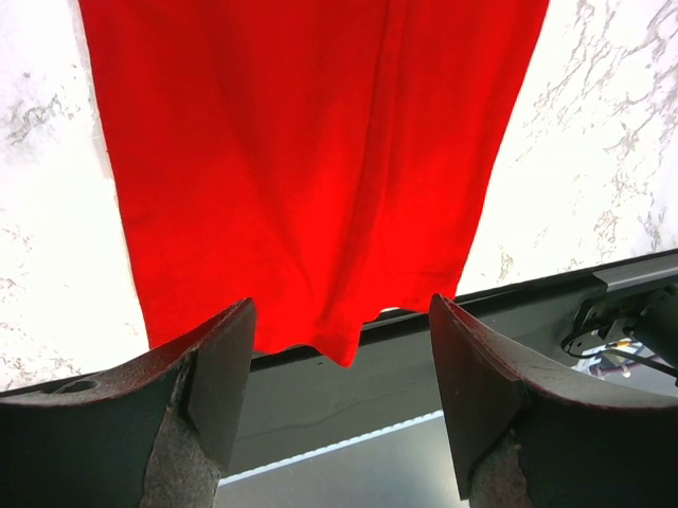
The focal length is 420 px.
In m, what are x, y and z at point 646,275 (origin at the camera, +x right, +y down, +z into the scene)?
(0.295, 0.019, 0.402)

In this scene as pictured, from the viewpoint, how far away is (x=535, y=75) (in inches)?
9.49

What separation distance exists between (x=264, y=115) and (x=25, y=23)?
92 millimetres

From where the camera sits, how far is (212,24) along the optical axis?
167 millimetres

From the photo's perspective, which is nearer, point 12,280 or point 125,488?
point 125,488

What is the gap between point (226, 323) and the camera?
11.7 cm

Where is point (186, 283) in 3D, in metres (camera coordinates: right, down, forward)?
(-0.087, 0.015, 0.229)

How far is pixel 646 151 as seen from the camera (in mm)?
312

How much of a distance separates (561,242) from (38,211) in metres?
0.350

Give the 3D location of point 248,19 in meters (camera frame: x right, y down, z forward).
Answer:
(-0.040, -0.097, 0.170)

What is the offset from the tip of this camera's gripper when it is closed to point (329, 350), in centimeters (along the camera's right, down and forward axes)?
(-0.8, 4.5, 13.0)

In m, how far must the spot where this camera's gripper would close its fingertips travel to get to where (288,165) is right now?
0.091

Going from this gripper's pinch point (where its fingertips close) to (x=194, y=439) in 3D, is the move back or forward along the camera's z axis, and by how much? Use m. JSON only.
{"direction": "back", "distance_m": 0.057}

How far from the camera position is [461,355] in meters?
0.110

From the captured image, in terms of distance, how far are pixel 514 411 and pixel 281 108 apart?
0.539 feet

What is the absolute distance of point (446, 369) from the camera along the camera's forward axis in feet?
0.414

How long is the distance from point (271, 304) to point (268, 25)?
152 mm

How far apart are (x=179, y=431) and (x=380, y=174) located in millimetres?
168

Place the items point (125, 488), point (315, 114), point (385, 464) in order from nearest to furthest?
point (125, 488) → point (315, 114) → point (385, 464)

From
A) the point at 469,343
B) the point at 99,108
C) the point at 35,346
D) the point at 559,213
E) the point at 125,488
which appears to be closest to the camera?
the point at 125,488

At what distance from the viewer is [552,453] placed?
6.1 cm

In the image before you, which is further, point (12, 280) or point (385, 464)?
point (385, 464)

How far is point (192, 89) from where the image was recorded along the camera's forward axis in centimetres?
17.8

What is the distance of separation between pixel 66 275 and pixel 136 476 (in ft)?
0.588

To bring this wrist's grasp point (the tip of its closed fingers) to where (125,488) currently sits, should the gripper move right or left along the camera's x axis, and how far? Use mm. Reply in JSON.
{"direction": "left", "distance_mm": 34}

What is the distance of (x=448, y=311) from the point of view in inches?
4.98
